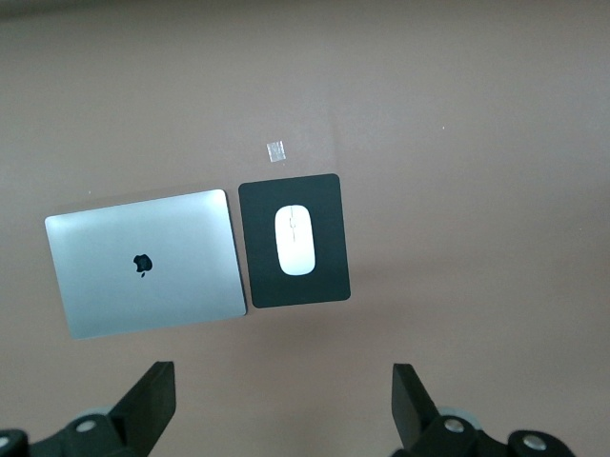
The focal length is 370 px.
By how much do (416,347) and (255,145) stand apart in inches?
16.67

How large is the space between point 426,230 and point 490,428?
36.3 centimetres

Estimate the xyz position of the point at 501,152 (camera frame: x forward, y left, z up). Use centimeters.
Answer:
(57.6, -30.4, 12.6)

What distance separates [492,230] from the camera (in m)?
0.590

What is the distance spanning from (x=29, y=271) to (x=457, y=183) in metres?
0.721

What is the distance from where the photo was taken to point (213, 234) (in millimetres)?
591

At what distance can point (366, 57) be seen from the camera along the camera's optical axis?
1.855 ft

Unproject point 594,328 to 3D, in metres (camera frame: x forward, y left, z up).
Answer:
(0.604, -0.472, -0.159)

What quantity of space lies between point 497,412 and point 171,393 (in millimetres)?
653

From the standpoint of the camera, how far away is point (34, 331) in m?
0.628

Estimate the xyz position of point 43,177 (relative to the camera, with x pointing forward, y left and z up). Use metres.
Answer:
(0.599, 0.433, 0.090)

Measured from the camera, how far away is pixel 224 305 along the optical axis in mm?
606

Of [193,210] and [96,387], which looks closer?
[193,210]

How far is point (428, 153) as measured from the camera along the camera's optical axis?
1.901ft

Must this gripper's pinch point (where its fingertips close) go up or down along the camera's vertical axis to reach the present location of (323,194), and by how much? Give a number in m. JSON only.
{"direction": "up", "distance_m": 0.123}

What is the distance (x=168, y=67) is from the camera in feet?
1.885

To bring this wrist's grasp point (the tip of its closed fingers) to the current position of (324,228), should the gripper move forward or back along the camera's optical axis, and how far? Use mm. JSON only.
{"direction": "forward", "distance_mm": 430}

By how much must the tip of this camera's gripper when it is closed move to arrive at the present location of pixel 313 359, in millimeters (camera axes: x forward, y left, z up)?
(457, -19, -151)

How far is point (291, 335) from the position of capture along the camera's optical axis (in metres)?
0.617

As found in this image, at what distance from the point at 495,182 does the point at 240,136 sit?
1.343ft

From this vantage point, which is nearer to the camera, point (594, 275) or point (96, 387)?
point (594, 275)

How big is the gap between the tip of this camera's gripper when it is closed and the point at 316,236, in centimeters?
43.6

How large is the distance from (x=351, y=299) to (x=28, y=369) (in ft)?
1.879

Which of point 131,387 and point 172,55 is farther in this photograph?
point 131,387

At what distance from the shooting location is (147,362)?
2.063 ft
